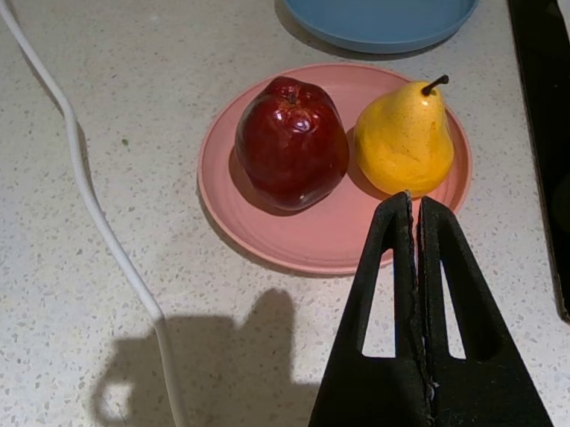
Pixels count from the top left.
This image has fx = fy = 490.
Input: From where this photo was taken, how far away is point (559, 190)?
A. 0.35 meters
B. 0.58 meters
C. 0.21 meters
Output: A.
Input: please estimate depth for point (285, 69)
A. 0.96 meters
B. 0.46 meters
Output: B.
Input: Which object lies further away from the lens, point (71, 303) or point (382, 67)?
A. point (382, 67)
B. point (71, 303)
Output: A.
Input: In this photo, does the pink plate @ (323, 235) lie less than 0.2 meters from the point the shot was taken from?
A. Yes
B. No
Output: B.
